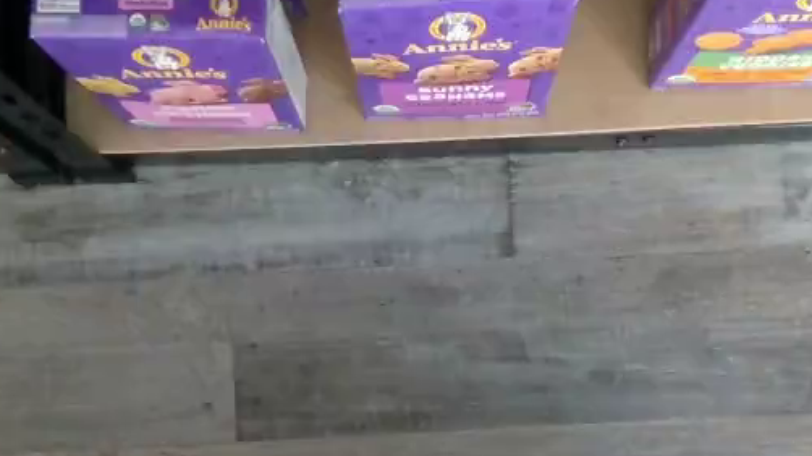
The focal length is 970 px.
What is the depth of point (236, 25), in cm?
56.4
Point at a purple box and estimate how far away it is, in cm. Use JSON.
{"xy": [453, 31], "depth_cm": 59.6}
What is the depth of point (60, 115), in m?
0.766
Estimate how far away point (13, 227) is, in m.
0.841
